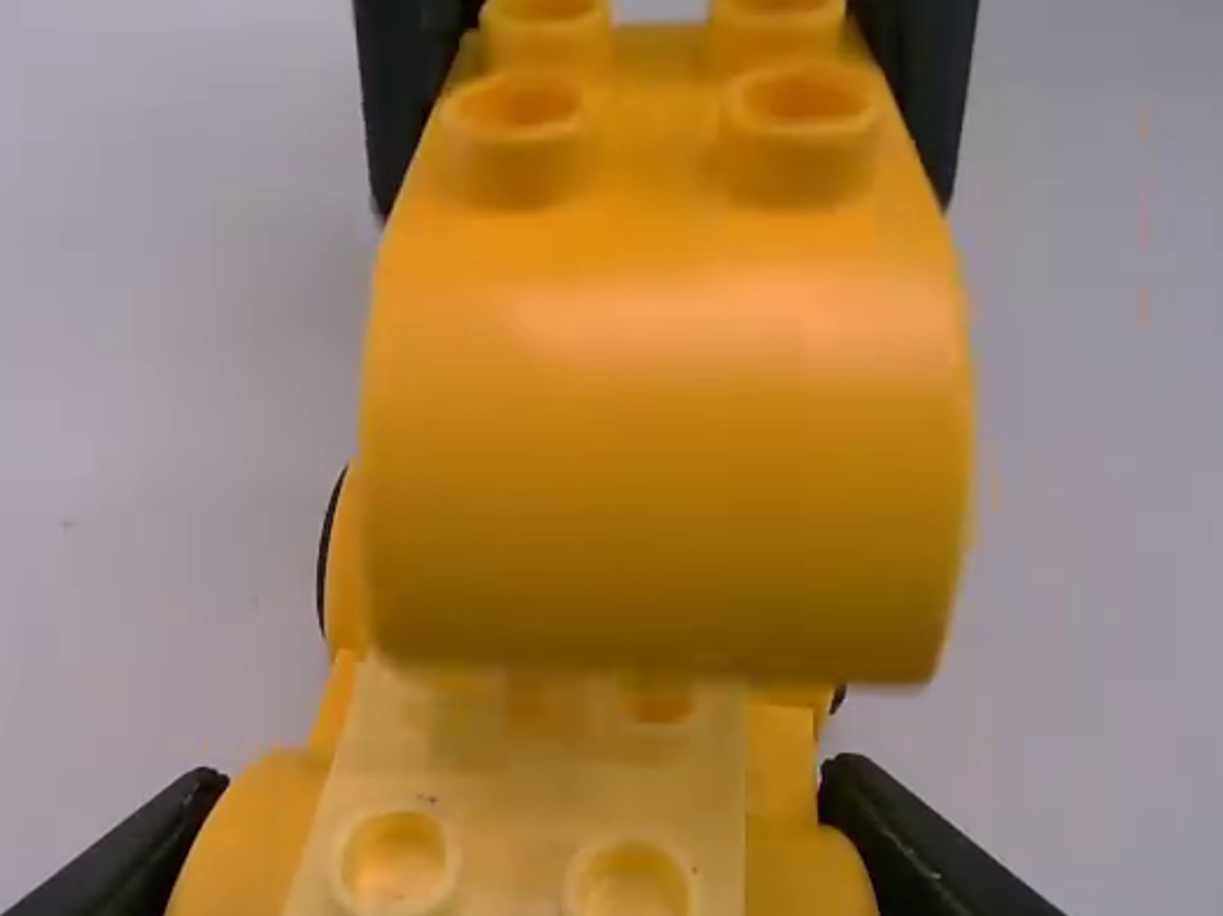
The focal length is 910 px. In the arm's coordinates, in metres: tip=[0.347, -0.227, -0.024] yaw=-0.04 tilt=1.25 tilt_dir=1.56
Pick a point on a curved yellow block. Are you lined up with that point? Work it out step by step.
Curved yellow block: at (669, 453)
Where the gripper would land if lowered vertically: (530, 814)
Error right in the image ≈ 0.013 m
Error up in the image ≈ -0.005 m (measured parallel to the ground, though from here the point appears above the landing spot)
Image right, in the arm's axes = (cos(yaw), sin(yaw)) = (cos(-0.04), sin(-0.04)) = (0.999, -0.040)
Image up, in the arm's axes = (-sin(yaw), cos(yaw)) = (0.040, 0.999)
Move = error right × image right + error up × image up = 0.013 × (0.999, -0.040) + (-0.005) × (0.040, 0.999) = (0.013, -0.006) m
Goal = tip + move = (0.347, -0.227) + (0.013, -0.006) = (0.360, -0.233) m
Distance to move = √(0.013² + (-0.006)²) = 0.014 m
Lined up (within 0.02 m)? 0.014 < 0.02, so yes
